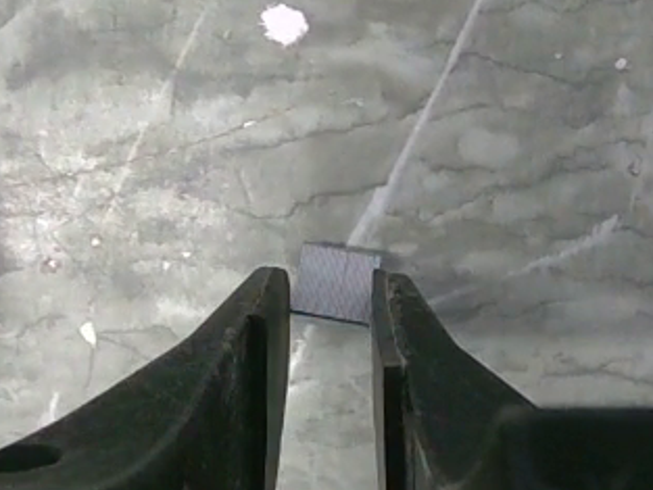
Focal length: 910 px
<question>In the actual world, the surface at (305, 99) is how far from the surface at (343, 436), in m? No need to be exact.</question>
<answer>That's roughly 0.07 m.</answer>
<question>How far off is the surface at (499, 317) from whoever took this picture, in m? No need to be exact.</question>
<answer>Looks like 0.17 m.</answer>
<question>the surface at (597, 132) vs the surface at (257, 388), which is further away</question>
<answer>The surface at (597, 132) is the more distant one.</answer>
<question>between the surface at (305, 99) and the surface at (343, 436) which is further from camera</question>
<answer>The surface at (343, 436), I'd say.</answer>
<question>How far apart are the surface at (597, 132) and the surface at (259, 238) in real space, point to point, in m? No need to be exact.</question>
<answer>~0.06 m</answer>
<question>What's the distance between the surface at (330, 386) and the surface at (257, 388), in m? No need to be exact.</question>
<answer>roughly 0.05 m</answer>
<question>Estimate how far from the lens the surface at (330, 386) is. Measure in m. No need to be exact.</question>
<answer>Its depth is about 0.17 m.</answer>
<question>How far is the surface at (259, 238) from me, looking through this camera, in m? No need to be exact.</question>
<answer>Close to 0.16 m.</answer>
